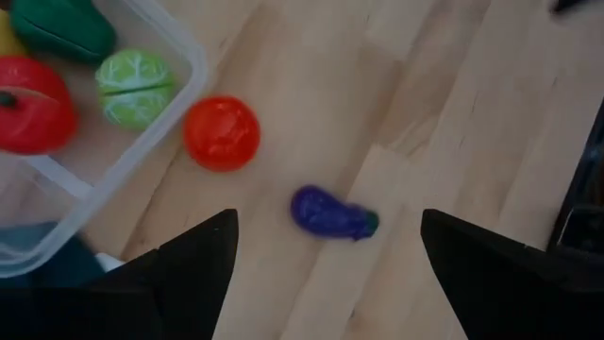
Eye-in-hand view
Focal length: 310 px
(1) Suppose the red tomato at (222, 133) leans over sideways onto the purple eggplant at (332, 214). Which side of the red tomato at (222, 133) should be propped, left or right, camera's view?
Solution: Right
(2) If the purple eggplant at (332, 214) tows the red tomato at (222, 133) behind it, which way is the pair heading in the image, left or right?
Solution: Right
